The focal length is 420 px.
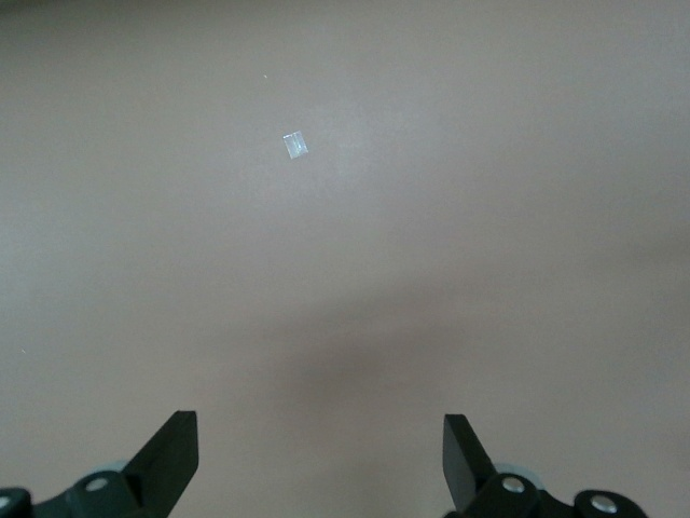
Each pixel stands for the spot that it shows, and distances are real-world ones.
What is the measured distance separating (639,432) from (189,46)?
814mm

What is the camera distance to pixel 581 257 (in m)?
0.562

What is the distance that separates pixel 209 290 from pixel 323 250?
0.166 metres

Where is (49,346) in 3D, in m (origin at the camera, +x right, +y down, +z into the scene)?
(-0.422, 0.117, 0.583)

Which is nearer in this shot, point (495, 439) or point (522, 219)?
point (522, 219)

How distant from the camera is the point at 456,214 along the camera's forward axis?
553mm

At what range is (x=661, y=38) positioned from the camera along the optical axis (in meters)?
0.518

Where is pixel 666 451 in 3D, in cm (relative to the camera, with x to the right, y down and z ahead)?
(46.6, 27.5, 60.7)

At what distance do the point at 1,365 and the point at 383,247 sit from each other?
22.20 inches

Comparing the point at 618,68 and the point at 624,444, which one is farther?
the point at 624,444

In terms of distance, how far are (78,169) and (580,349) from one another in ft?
2.376

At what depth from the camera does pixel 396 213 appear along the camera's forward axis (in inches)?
21.78

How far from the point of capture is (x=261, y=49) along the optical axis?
52.0 cm

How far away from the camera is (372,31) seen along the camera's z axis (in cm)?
51.7

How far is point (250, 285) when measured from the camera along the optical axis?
569 millimetres

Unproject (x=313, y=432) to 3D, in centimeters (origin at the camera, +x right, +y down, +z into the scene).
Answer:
(-5.1, 24.3, 60.2)

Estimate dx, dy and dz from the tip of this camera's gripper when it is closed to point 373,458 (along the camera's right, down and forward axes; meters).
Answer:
(0.047, 0.222, 0.444)

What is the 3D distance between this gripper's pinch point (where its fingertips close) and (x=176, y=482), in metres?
0.055

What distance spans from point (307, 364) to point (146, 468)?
18.89 inches

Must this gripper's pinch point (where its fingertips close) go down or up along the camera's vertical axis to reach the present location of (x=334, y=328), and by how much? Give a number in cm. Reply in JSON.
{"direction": "down", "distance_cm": 2.7}

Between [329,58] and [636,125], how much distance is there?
40.4cm

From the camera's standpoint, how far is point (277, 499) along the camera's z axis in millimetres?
619

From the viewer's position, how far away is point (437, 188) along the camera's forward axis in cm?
54.8

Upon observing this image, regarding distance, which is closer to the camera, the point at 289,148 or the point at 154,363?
the point at 289,148

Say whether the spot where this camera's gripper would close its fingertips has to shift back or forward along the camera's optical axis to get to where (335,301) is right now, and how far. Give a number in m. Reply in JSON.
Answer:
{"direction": "forward", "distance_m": 0.408}
